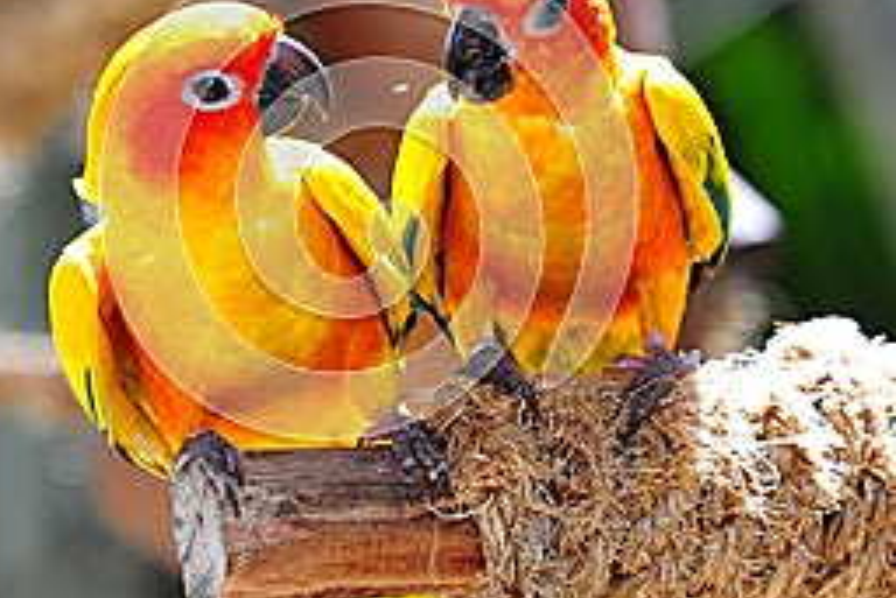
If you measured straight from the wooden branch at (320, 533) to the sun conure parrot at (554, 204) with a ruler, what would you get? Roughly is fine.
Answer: Roughly 140 millimeters
